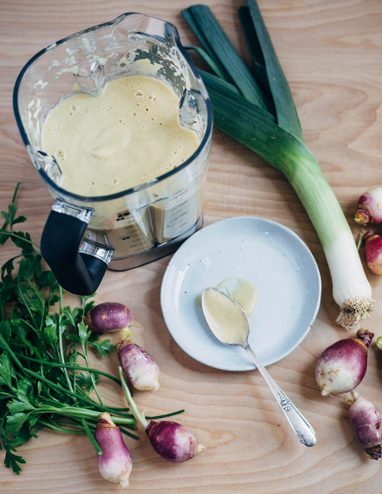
Camera-wise, the black rubber grip at (69, 256) or point (229, 391), which is closer? -> the black rubber grip at (69, 256)
Camera-wise, point (255, 319) or the blender pitcher at (140, 204), which is closer? -> the blender pitcher at (140, 204)
Find the distance between the silver spoon at (243, 341) and the camera. Round it. -> 22in
How far from the camera would you say the baby turnip at (165, 433) is? Round it. -> 21in
How far away does point (314, 374) sit from the point where this was shot? Round it. -> 23in
camera to the white ceramic plate at (249, 264) distance pls
Round it. -> 24in
Could you tell me how far apart the silver spoon at (243, 341) and the white ceramic plate at (249, 264) really are? Round it. -> 3in
Guess how far the leek at (281, 145) is from the lens. Round it. -> 24in
